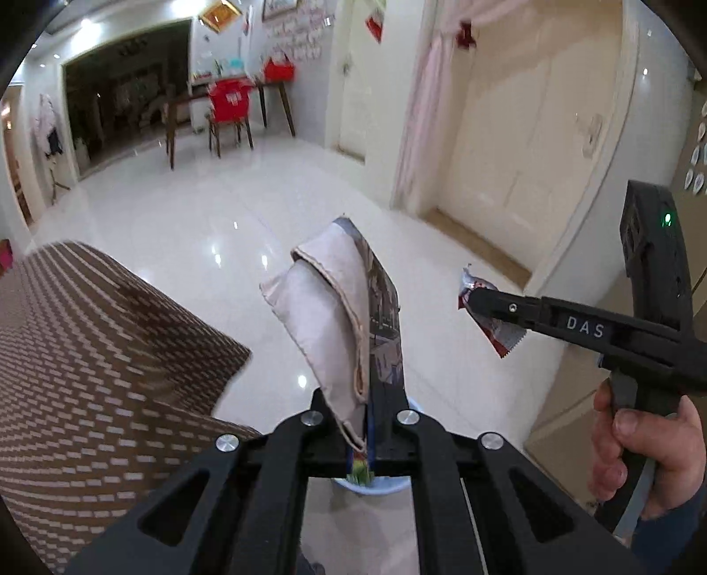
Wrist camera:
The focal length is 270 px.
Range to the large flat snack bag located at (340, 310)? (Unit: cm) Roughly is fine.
about 9 centimetres
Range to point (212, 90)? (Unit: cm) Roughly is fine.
about 167 centimetres
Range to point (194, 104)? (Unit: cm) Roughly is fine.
about 266 centimetres
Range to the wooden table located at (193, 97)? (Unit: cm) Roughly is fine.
about 175 centimetres
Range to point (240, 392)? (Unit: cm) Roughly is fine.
about 76 centimetres
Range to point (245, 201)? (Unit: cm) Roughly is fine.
about 158 centimetres
